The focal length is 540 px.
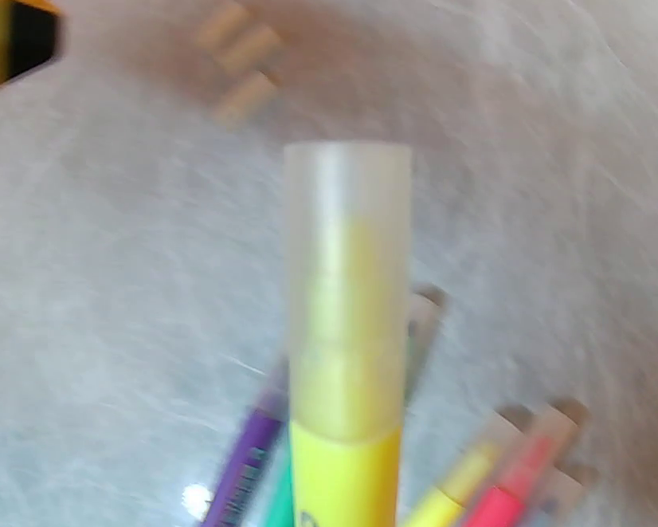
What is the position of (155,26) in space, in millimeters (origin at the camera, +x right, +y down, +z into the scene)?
(-126, -179, 350)

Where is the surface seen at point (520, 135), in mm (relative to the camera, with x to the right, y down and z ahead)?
(88, -62, 233)

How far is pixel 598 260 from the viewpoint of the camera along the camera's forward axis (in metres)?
0.20

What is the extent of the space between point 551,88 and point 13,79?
23.1 cm

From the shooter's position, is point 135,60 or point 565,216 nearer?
point 565,216

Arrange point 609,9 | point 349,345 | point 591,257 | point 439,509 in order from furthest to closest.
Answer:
point 609,9 > point 591,257 > point 439,509 > point 349,345

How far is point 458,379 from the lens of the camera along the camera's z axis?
204mm

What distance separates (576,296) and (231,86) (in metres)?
0.22

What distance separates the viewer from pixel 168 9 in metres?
0.35

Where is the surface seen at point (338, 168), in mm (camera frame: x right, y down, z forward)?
(1, -11, 63)

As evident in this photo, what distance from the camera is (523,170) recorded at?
22.6 centimetres

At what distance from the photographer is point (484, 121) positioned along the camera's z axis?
0.790 ft

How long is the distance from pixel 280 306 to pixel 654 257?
0.545 ft

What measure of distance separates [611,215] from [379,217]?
7.33 inches

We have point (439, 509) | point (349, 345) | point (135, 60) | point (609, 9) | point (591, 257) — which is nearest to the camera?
point (349, 345)

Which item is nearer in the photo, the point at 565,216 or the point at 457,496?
the point at 457,496

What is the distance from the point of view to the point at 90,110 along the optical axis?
337 millimetres

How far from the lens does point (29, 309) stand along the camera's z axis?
29.1 centimetres

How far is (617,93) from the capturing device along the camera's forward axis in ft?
0.74

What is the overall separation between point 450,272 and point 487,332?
3.0 centimetres

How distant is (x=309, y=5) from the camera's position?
12.02 inches

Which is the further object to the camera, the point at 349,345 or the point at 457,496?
the point at 457,496
